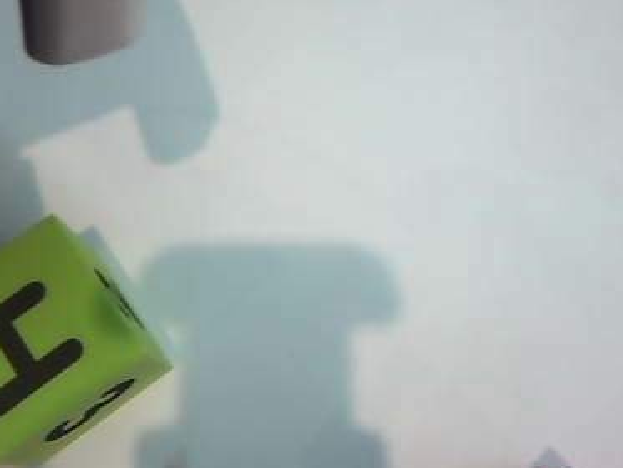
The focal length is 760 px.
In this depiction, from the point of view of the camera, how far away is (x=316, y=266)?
0.264m

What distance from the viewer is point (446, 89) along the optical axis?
283 millimetres

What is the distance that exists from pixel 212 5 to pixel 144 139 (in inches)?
2.38

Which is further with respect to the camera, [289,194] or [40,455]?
[289,194]

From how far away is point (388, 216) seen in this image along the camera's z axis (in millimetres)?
270

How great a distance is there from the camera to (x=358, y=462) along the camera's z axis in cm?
24.8

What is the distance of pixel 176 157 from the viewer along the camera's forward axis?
0.898 ft

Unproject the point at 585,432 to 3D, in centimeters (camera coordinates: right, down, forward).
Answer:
(8.7, 6.3, 25.2)

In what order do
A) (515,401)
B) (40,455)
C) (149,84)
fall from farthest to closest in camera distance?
(149,84) → (515,401) → (40,455)

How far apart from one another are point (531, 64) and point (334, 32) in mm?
74

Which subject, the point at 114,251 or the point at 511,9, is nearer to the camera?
the point at 114,251

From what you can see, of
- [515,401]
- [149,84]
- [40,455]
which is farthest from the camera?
[149,84]

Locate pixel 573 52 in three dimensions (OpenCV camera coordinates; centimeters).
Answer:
(9.7, -6.7, 28.8)

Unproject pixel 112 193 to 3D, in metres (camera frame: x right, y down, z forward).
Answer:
(-0.072, -0.015, 0.270)

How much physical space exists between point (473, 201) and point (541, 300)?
0.040 m

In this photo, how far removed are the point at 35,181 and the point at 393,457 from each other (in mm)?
156

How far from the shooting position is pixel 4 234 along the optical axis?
0.264 meters

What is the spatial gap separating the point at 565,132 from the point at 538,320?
0.069 m

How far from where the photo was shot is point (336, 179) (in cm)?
27.3

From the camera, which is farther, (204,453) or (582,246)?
(582,246)

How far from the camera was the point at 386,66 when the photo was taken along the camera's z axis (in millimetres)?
285

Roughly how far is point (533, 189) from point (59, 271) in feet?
0.537

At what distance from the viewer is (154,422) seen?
249 mm
